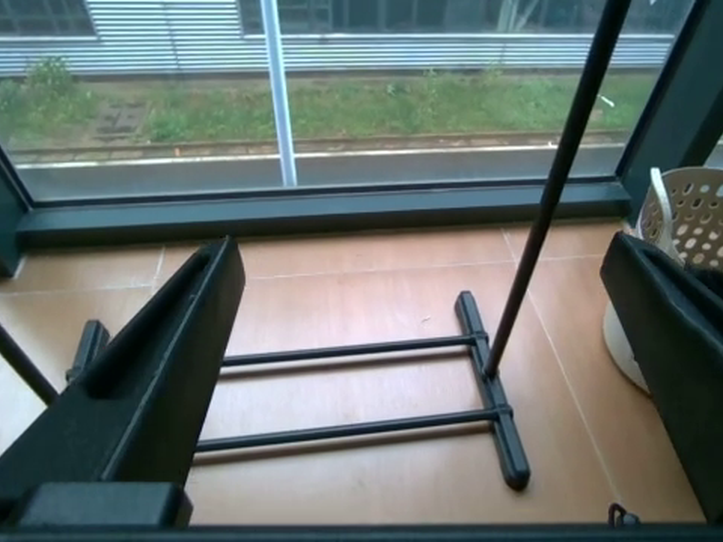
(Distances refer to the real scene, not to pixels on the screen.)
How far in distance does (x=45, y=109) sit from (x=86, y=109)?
0.272 feet

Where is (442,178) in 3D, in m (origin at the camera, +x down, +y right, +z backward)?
(-0.243, 0.212, -1.281)

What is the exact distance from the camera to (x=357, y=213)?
1.21m

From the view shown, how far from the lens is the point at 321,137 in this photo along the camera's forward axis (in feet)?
3.85

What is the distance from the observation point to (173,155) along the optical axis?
3.915ft

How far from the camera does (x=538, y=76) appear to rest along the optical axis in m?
1.08

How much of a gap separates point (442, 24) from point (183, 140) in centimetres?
63.4

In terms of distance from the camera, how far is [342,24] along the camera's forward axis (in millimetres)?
978

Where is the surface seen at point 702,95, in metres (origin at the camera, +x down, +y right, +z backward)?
(-0.376, 0.729, -0.999)

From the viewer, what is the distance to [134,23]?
960 millimetres

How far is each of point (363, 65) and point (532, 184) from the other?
54.8cm

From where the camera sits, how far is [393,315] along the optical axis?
1071 mm

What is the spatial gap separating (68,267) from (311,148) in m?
0.63

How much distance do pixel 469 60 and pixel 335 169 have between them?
1.344 ft

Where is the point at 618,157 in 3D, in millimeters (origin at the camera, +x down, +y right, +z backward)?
(-304, 684, -1265)

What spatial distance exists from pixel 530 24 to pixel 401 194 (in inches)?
18.97

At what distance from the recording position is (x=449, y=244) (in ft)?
3.95

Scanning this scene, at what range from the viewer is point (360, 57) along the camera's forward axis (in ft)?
3.37
